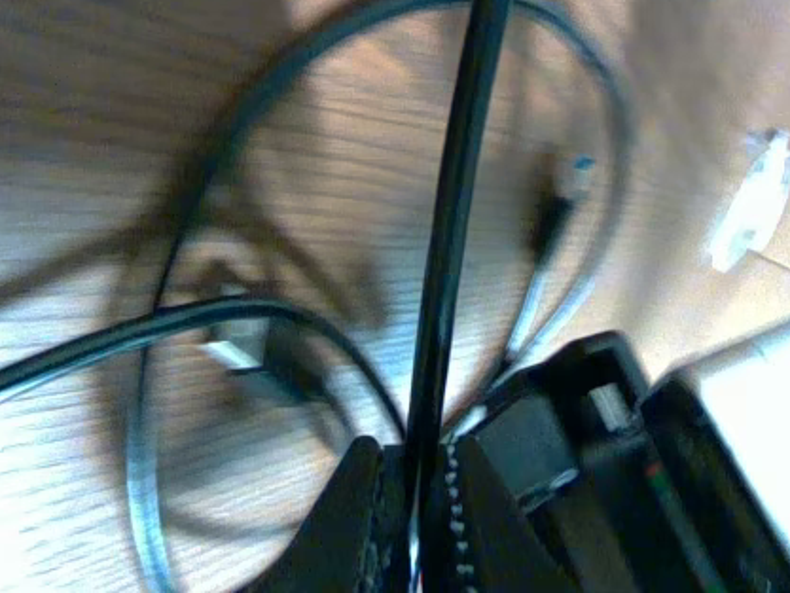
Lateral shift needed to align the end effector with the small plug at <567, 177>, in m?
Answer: 0.054 right
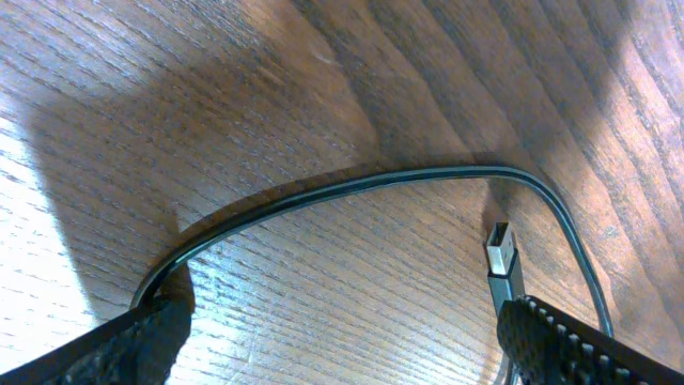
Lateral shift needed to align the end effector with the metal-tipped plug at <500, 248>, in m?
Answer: 0.049 right
